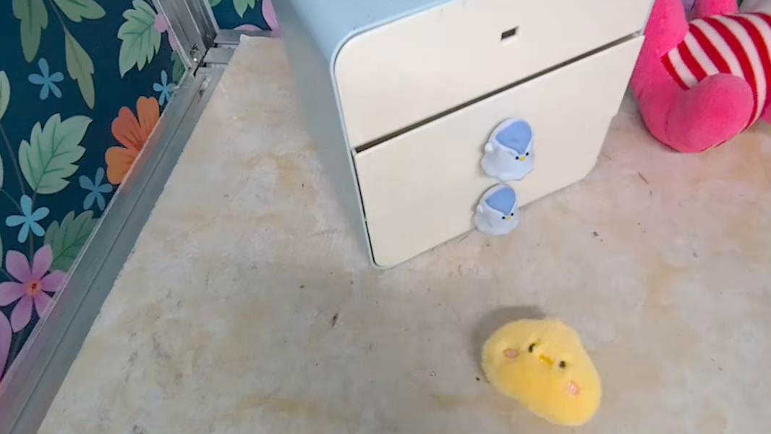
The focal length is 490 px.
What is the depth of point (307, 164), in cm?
40.0
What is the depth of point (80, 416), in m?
0.302
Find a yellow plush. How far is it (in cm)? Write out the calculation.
Position in the image: (535, 363)
Edge pixels: (524, 404), (570, 328)
Apparent size = √((570 − 524)² + (404 − 328)²) = 89 px
True size ≈ 4.6 cm
Distance from the camera = focal length × true size / apparent size = 490 × 4.6 / 89 = 25.3 cm
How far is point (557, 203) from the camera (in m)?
0.351
